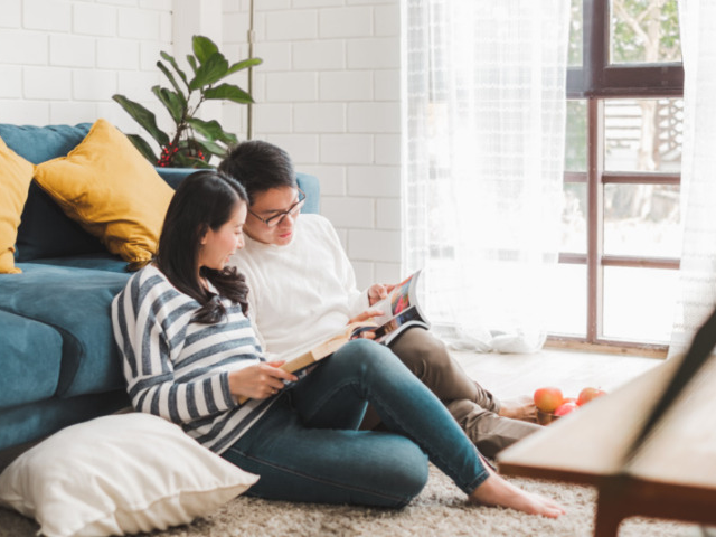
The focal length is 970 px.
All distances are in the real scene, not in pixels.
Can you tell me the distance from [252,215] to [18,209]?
79cm

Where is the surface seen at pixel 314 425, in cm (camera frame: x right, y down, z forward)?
(-10, 35, 218)

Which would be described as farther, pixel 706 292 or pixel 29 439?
pixel 29 439

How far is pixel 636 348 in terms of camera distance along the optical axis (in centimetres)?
398

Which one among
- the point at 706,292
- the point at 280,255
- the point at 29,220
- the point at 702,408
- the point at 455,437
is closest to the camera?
the point at 706,292

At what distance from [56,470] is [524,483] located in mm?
1072

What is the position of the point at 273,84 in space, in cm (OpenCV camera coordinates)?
(-39, -84, 442)

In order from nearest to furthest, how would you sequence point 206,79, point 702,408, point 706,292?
point 706,292 → point 702,408 → point 206,79

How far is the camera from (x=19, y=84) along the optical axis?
3560mm

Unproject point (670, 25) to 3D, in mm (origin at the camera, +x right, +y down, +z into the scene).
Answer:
(1242, -966, 3848)

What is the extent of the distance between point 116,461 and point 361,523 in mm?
524

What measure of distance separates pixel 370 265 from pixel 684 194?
136 centimetres

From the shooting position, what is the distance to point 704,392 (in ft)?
1.10

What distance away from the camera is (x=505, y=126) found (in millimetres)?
3927

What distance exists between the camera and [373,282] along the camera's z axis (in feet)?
14.0

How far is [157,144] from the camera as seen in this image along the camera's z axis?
14.0 feet

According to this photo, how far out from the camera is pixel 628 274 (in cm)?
407

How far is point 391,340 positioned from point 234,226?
1.69ft

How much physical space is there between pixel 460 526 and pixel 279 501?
0.41m

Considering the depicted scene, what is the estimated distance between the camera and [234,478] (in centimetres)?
196

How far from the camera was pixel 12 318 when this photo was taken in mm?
2082

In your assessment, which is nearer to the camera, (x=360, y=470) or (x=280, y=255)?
(x=360, y=470)
